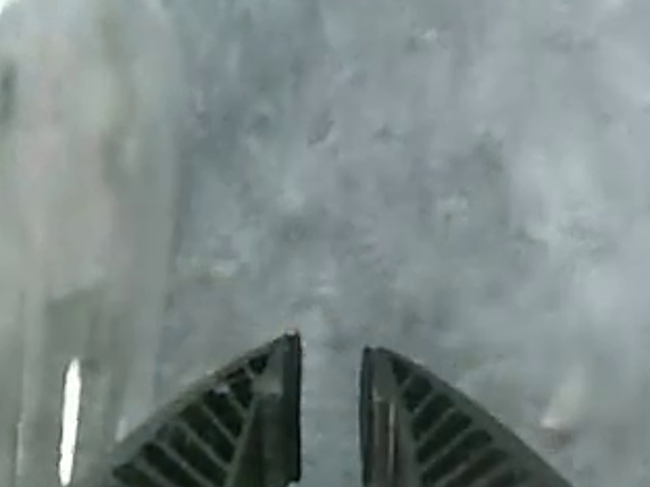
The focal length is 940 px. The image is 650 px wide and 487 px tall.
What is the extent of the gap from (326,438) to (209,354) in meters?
0.023

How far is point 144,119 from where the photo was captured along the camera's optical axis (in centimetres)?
15.0

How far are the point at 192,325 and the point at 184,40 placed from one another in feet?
0.148

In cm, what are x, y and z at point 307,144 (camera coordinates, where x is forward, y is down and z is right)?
(14.8, -1.6, -0.3)

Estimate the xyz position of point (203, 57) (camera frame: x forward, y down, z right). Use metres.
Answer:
(0.149, -0.029, -0.019)

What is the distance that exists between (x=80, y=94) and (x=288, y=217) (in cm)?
3.8

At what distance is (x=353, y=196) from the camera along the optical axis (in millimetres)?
148

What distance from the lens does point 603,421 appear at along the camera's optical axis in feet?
0.481

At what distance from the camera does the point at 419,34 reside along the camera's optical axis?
0.145 meters

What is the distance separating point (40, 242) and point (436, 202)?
63mm

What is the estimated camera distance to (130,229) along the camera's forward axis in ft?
0.496

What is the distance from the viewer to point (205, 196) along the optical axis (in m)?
0.150

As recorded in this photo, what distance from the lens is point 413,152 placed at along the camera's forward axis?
5.77 inches

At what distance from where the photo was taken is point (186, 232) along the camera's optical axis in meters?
0.150

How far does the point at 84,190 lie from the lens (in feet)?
0.496

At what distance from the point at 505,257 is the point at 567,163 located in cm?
1.8

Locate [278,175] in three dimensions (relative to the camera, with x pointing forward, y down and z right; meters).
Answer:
(0.149, -0.011, -0.007)

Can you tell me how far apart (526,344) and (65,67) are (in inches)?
3.33
